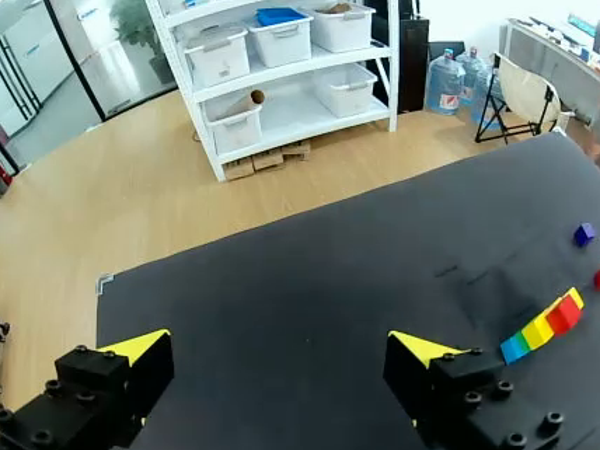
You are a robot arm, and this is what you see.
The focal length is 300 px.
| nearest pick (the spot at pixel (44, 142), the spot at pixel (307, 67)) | spot at pixel (307, 67) |
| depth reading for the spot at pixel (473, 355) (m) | 0.07 |
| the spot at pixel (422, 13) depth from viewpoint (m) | 1.57 |
